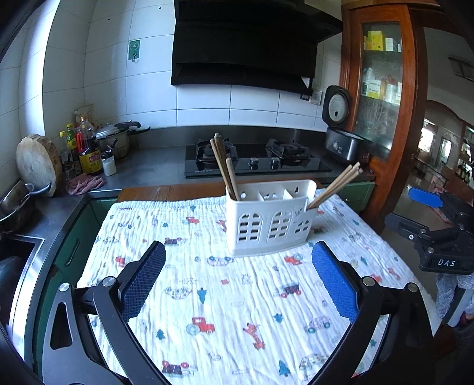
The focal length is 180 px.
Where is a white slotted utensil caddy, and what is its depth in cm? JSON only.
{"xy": [270, 219], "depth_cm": 33.4}
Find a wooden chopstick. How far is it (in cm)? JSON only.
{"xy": [237, 195], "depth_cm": 31.6}
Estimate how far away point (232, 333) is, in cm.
22.5
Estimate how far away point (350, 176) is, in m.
0.281
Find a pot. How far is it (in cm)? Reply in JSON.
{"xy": [119, 131], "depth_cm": 77.3}
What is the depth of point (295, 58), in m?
0.873
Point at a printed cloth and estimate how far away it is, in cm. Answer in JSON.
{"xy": [218, 318], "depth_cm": 24.7}
